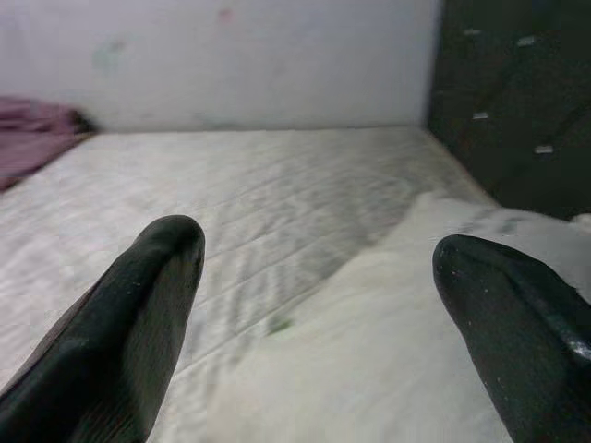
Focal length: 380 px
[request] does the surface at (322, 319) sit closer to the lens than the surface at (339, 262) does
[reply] yep
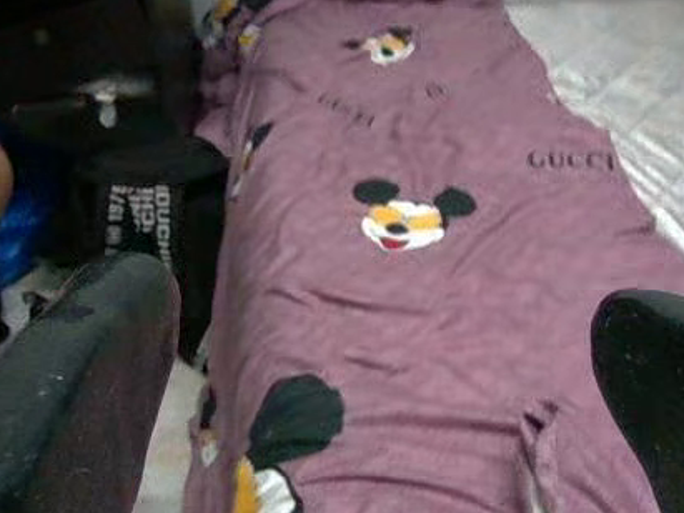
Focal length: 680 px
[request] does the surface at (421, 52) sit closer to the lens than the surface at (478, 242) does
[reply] nope
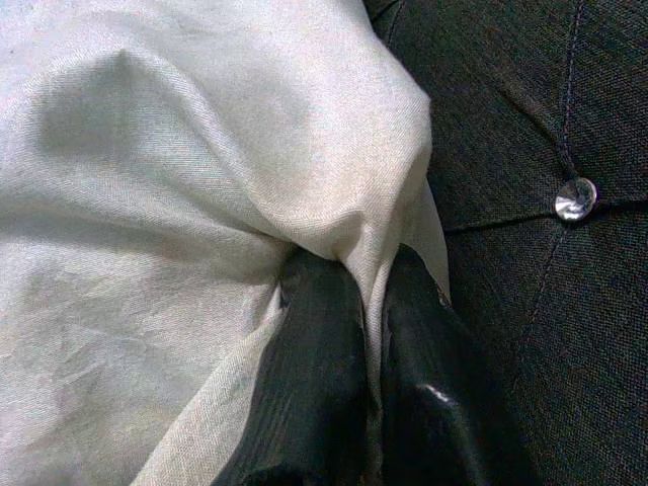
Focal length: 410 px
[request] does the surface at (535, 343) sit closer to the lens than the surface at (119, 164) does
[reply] nope
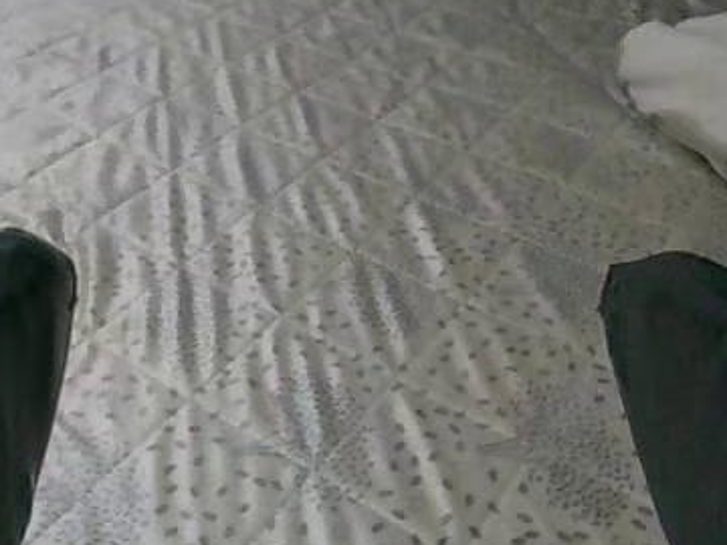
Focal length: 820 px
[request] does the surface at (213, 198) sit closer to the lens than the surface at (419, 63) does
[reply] yep
